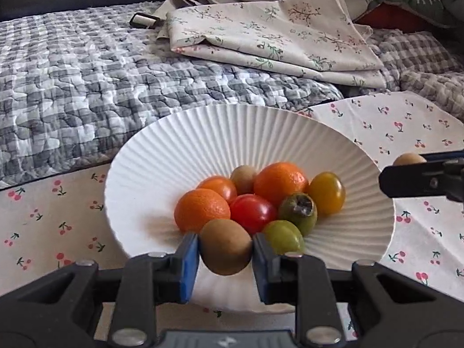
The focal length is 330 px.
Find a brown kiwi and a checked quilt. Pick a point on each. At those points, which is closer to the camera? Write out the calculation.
Brown kiwi: pixel (225, 248), depth ~ 14.1 cm
Checked quilt: pixel (8, 95), depth ~ 28.5 cm
Depths: 14.1 < 28.5
Answer: brown kiwi
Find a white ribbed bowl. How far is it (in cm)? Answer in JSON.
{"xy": [185, 148], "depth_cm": 29.2}
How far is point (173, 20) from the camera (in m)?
0.45
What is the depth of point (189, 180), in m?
0.27
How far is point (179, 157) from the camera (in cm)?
28.3
